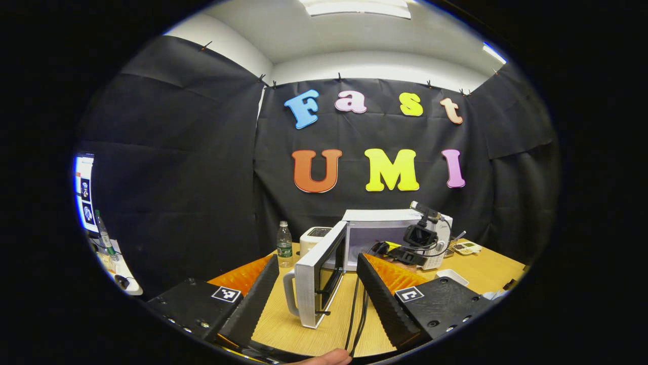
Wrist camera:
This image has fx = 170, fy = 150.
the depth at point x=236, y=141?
84.8 cm.
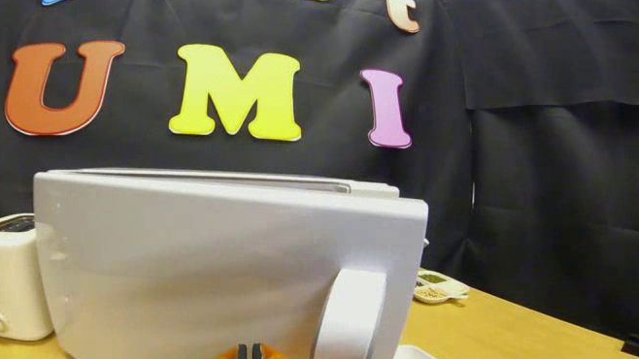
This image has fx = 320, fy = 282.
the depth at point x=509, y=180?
100.2 cm.
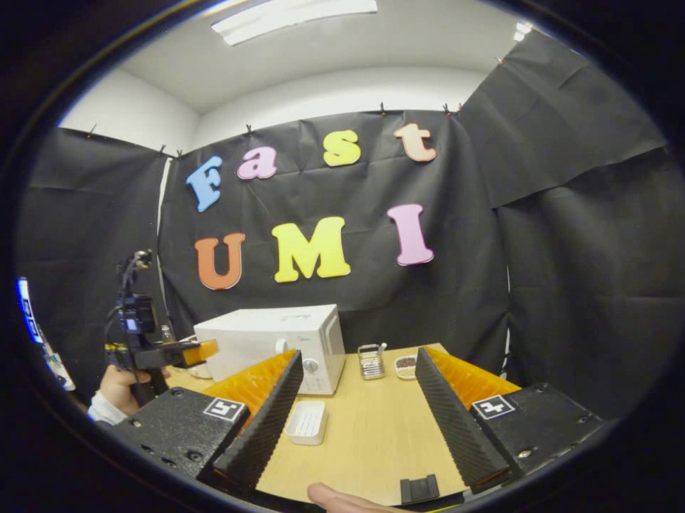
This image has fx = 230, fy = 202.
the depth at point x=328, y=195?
104.3 cm.
